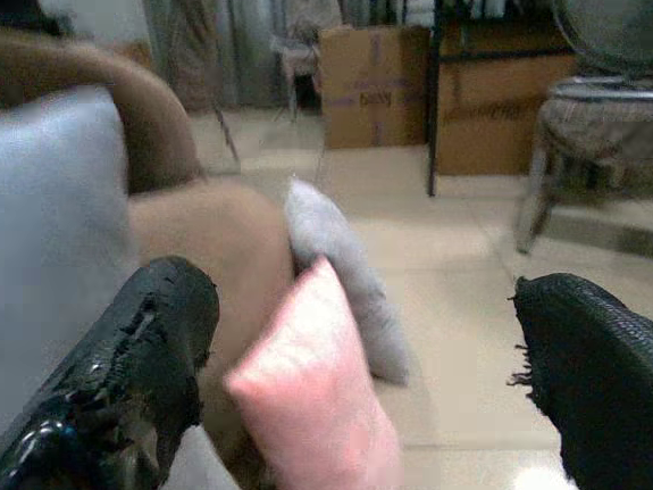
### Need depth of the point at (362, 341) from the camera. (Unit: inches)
Around 33.1 in

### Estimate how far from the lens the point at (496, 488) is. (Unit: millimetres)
Around 720 mm

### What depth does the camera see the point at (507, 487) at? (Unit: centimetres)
Around 72.0 cm

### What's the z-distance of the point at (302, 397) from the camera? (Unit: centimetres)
Around 49.3 cm

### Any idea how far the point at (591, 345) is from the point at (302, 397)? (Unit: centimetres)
Around 44.7 cm

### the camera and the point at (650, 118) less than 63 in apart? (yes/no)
Yes

